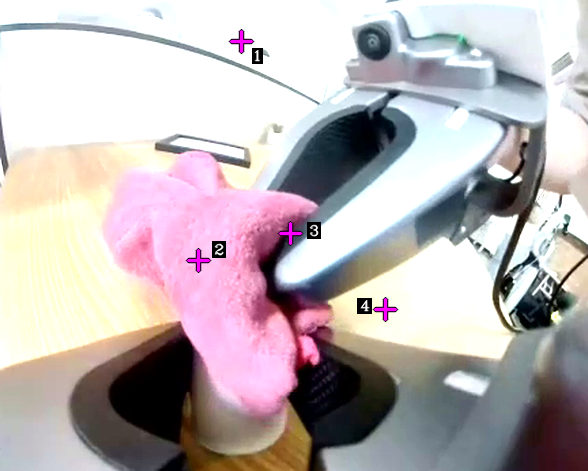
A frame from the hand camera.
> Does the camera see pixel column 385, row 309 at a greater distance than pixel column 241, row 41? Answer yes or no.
no
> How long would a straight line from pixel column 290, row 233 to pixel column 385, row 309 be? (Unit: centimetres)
16.3
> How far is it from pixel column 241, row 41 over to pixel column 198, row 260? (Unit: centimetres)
725.9
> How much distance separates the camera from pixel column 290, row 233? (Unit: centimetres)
7.1
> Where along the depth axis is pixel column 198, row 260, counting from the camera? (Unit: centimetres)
5.3
